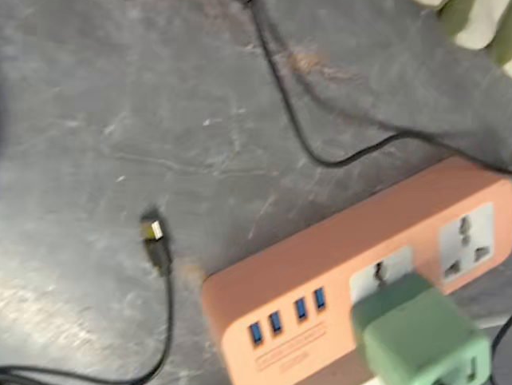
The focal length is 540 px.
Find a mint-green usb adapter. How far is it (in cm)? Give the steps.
Pixel: (415, 340)
Opposite edges: (377, 377), (460, 311)
Size in pixels = sqrt((460 - 377)^2 + (377 - 311)^2) = 106 px
Physical size: about 4.3 cm
Depth = focal length * physical size / size in pixels = 540 * 4.3 / 106 = 21.9 cm
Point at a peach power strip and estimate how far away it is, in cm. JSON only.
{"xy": [283, 364], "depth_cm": 23.7}
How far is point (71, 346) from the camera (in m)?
0.225
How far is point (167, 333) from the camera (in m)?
0.242
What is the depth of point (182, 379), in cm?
25.5
